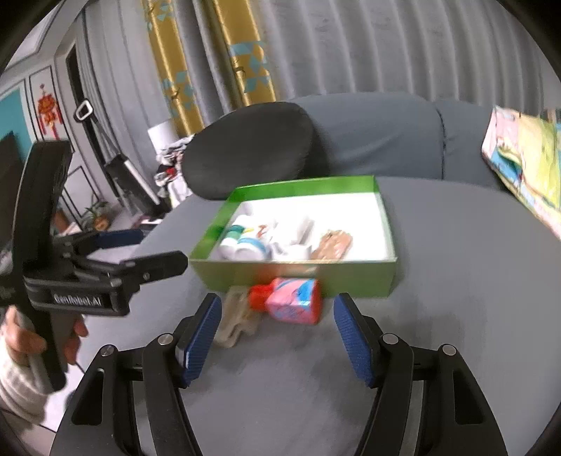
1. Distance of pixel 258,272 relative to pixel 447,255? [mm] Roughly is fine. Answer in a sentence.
Measured point to point, pixel 447,255 and pixel 258,272 are 289 millimetres apart.
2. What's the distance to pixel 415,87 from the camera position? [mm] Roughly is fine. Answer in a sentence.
Looking through the camera, pixel 415,87 is about 628 millimetres away.
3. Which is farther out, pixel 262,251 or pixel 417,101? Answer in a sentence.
Of the pair pixel 262,251 and pixel 417,101, the one farther out is pixel 417,101.
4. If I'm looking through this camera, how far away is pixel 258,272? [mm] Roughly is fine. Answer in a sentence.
Pixel 258,272 sits 261 millimetres from the camera.
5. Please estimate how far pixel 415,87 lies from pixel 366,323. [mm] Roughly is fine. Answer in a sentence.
A string stretched from pixel 415,87 to pixel 366,323 would measure 1048 millimetres.
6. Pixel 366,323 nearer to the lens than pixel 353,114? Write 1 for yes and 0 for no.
1
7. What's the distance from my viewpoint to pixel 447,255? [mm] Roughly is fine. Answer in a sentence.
The estimated depth of pixel 447,255 from the camera is 262 millimetres.
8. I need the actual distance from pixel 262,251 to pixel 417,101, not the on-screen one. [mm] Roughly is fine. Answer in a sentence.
A string stretched from pixel 262,251 to pixel 417,101 would measure 594 millimetres.
